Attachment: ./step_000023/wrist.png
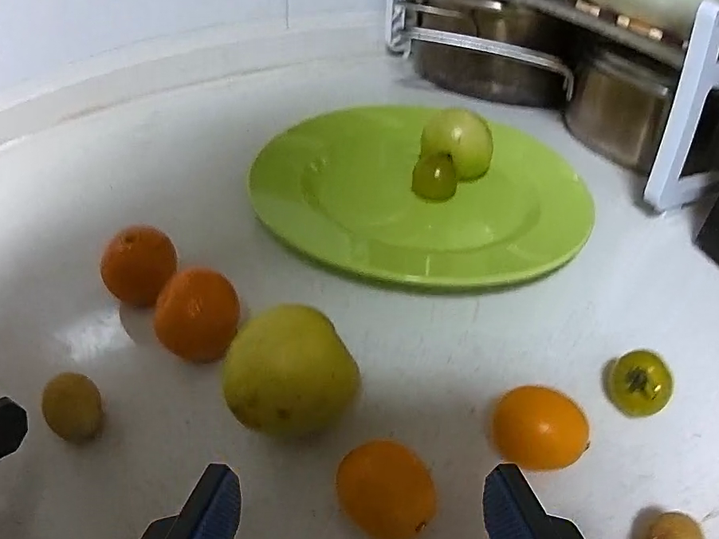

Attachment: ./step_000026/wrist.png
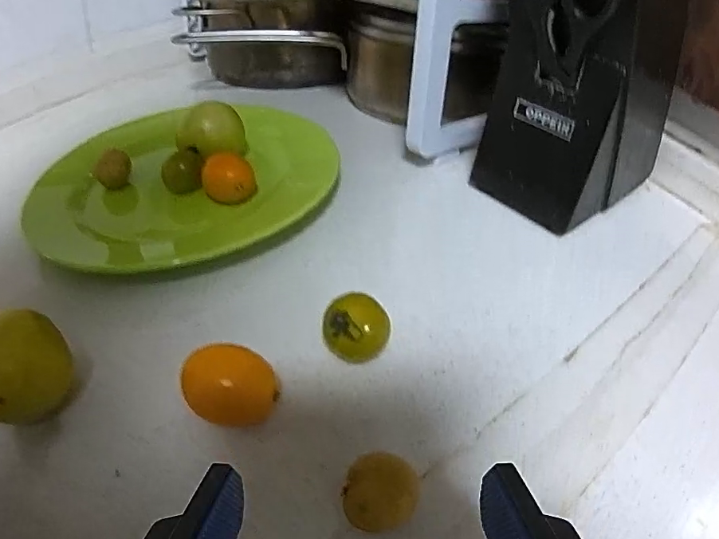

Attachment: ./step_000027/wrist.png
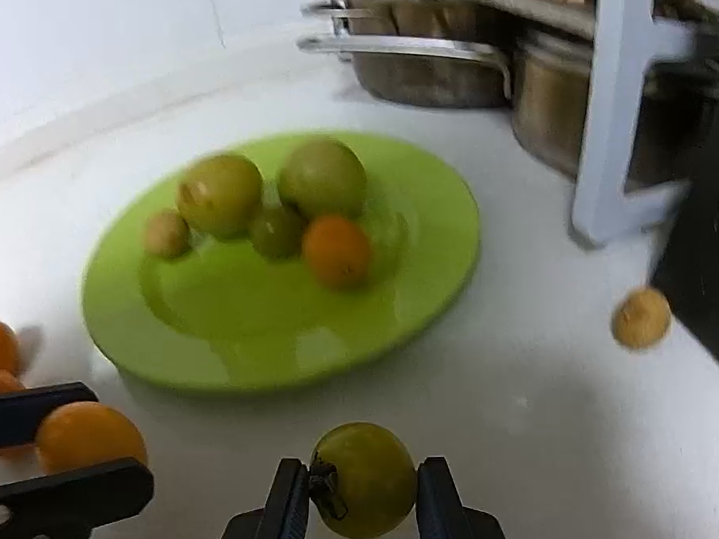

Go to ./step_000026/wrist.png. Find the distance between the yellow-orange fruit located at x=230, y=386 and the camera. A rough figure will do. Measured from the camera, the yellow-orange fruit located at x=230, y=386 is 0.18 metres away.
